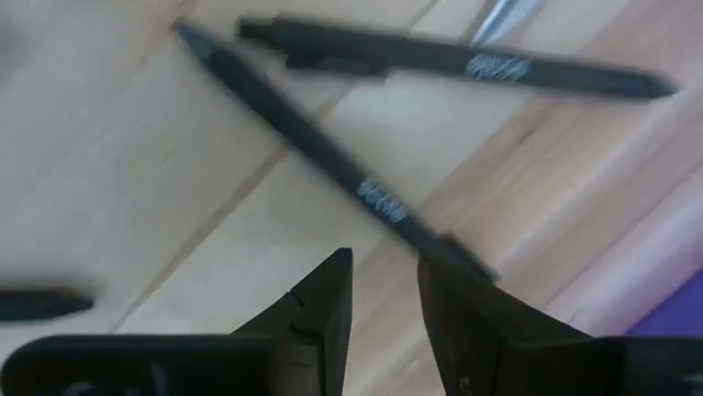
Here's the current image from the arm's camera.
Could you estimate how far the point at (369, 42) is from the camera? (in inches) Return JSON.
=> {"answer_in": 4.0}
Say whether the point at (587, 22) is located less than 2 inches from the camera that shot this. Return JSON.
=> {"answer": false}
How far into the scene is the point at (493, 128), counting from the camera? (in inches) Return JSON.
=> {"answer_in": 4.7}
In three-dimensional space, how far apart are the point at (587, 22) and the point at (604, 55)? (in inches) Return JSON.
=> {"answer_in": 0.5}
